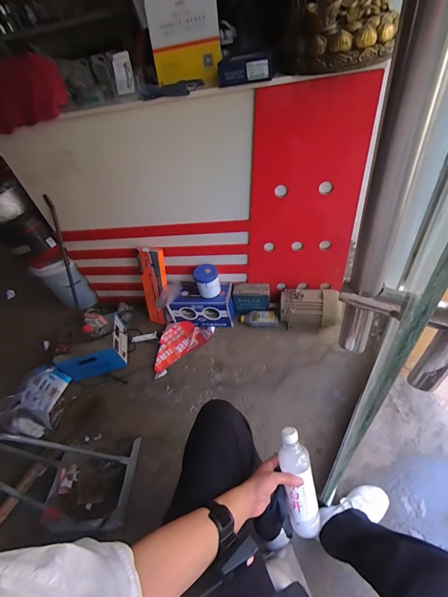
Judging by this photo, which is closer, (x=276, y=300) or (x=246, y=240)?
(x=246, y=240)

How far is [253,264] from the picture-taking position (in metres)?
1.40

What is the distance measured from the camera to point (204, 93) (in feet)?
2.99

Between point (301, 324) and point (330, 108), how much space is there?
891mm

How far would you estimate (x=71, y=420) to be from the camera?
1279 millimetres

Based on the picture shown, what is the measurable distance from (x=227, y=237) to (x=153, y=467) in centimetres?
100.4

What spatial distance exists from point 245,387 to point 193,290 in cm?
56.2

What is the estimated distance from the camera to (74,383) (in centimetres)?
142.5

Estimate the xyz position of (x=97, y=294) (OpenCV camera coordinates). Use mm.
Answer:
(-783, -28, 1769)

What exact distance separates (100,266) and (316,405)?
1307mm

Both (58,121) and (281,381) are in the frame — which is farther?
(281,381)

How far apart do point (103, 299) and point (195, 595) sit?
1632 millimetres

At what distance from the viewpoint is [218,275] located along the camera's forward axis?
145.2 cm

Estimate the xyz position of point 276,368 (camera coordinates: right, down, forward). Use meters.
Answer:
(0.244, 0.329, 1.337)

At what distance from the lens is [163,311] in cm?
155.4

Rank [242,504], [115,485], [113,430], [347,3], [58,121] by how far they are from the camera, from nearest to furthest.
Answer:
[242,504] < [347,3] < [58,121] < [115,485] < [113,430]

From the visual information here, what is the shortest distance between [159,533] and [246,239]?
3.599 feet

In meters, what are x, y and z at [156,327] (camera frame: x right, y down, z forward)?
(-0.380, 0.163, 1.601)

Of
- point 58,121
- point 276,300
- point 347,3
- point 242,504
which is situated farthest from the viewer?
point 276,300

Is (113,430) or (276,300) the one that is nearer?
(113,430)

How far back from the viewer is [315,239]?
1253mm

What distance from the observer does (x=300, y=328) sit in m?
1.44

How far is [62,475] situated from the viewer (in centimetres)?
111.9
